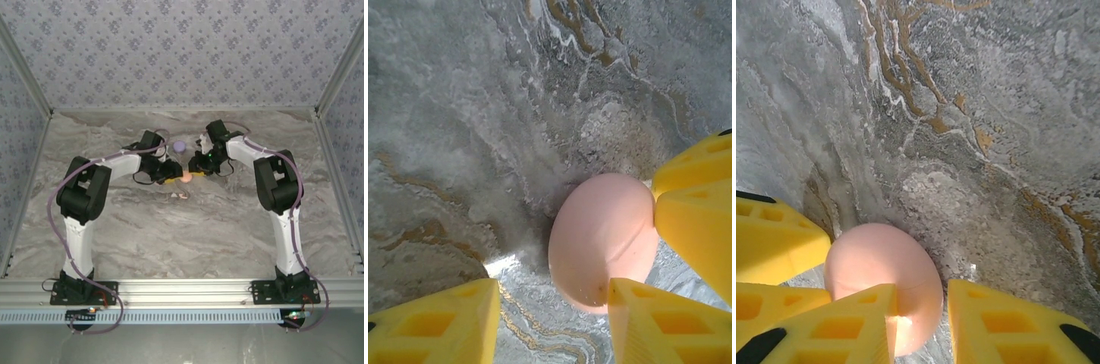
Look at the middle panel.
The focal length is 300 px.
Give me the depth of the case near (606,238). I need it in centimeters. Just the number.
9.1
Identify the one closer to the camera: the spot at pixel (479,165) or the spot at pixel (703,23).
spot at pixel (479,165)
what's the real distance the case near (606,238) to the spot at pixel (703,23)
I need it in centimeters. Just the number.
11.0
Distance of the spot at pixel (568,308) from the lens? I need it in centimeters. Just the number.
12.1
